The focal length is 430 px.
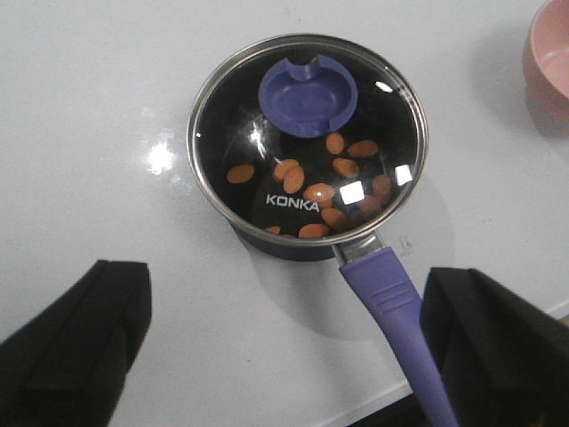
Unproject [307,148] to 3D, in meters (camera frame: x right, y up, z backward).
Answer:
(0.020, 0.042, -0.399)

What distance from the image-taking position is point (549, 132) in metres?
0.411

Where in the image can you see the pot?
(293,248)

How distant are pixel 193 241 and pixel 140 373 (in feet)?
0.359

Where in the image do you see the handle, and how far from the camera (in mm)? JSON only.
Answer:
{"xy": [391, 298], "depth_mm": 266}

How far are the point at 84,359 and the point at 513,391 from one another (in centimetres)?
6.9

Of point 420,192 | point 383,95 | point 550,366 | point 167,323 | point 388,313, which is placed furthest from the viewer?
point 420,192

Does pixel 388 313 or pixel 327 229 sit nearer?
pixel 388 313

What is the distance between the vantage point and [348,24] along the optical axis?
45.8cm

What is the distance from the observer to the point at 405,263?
1.204 ft

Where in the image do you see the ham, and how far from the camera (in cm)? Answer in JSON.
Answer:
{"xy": [322, 192], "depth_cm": 38.0}

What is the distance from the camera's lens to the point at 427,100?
42.5 cm

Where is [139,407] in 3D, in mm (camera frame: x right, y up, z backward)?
(-110, -162, -332)

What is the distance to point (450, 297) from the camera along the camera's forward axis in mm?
91

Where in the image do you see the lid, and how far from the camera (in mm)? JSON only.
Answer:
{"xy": [232, 133], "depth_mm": 387}

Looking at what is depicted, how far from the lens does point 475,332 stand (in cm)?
8.1

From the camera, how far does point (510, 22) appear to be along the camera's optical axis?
17.95 inches

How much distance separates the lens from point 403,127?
32.5cm

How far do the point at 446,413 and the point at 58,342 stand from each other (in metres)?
0.216

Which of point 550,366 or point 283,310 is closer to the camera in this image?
point 550,366

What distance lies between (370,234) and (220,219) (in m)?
0.146
